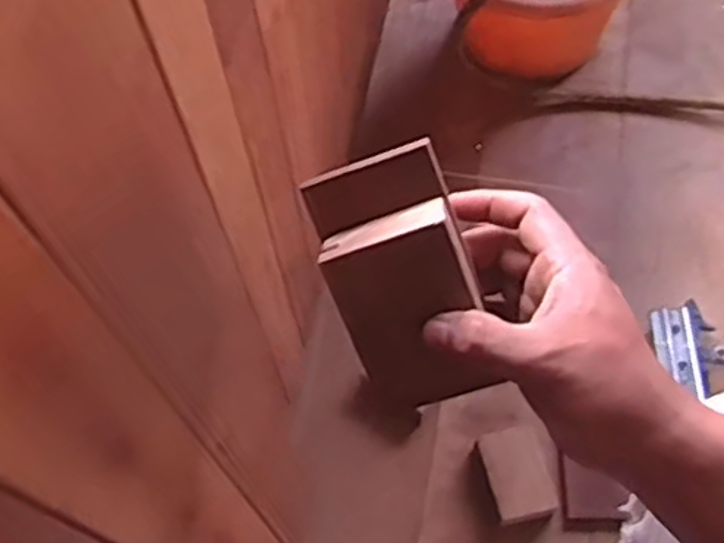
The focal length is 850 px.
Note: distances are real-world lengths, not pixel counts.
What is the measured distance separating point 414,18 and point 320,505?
658 millimetres

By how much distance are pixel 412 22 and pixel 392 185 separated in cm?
79.1

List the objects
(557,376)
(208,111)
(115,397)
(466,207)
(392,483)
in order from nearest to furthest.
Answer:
(115,397)
(557,376)
(466,207)
(208,111)
(392,483)

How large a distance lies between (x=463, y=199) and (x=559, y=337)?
0.299 feet

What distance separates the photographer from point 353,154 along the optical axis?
103.7cm

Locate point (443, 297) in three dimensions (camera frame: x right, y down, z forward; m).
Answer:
(0.037, 0.012, 0.380)

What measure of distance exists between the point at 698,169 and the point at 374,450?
0.544m

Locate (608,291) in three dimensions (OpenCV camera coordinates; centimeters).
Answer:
(11.0, 0.9, 37.5)

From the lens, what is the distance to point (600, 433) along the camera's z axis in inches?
14.29

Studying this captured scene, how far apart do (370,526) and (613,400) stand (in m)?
0.550

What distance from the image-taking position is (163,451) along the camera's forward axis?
390 mm

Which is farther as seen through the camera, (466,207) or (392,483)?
(392,483)

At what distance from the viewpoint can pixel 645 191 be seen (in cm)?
105.6

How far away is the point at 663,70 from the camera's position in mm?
1119

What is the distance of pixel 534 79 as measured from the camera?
109.7 centimetres

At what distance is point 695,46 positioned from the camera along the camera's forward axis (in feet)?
3.676

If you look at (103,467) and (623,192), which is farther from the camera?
(623,192)

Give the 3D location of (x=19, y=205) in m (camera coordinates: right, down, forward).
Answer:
(-0.097, -0.019, 0.240)

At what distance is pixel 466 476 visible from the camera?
2.904ft

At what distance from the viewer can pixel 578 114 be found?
1.080 m

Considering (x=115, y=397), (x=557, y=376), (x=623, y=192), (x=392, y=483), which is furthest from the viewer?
(x=623, y=192)

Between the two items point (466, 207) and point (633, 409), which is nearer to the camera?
point (633, 409)

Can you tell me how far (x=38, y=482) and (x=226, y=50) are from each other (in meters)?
0.333
